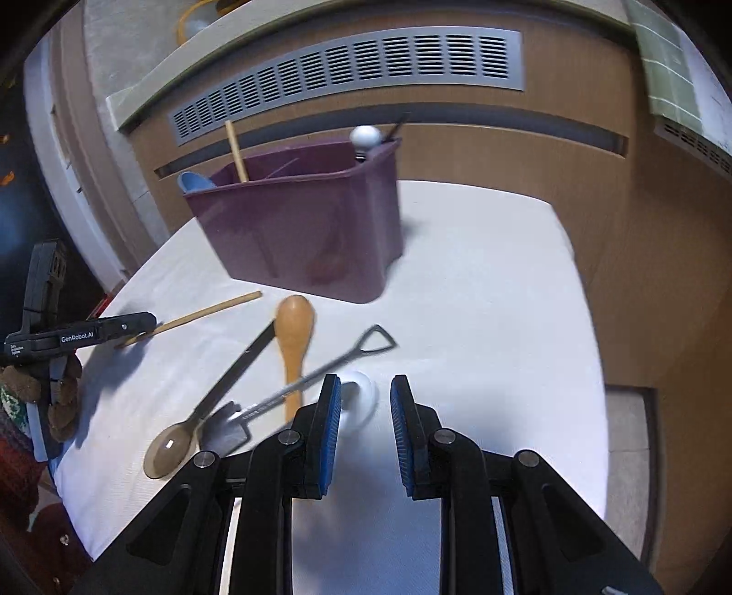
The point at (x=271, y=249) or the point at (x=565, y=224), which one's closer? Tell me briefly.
The point at (x=271, y=249) is nearer the lens.
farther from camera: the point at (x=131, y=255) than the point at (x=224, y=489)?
yes
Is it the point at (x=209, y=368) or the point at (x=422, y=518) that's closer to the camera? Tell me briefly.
The point at (x=422, y=518).
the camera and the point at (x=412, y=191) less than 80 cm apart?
yes
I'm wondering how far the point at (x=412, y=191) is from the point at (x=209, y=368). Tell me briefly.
About 30.1 cm apart.
